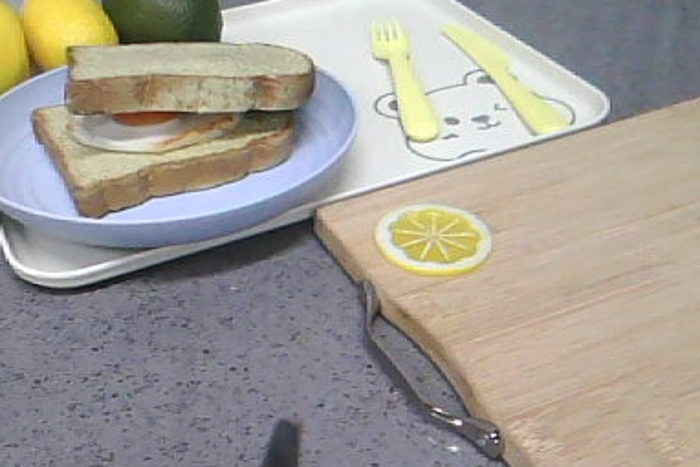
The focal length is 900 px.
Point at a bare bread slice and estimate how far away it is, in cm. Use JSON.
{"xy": [178, 76], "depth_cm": 47.6}
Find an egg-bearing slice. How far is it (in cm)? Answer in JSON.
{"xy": [101, 130], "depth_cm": 50.4}
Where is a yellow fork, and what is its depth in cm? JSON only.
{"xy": [391, 43], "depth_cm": 64.6}
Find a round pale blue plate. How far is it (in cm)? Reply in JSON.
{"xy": [11, 171], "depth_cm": 52.9}
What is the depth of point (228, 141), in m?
0.503
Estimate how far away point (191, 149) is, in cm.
49.7
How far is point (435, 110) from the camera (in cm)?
58.5
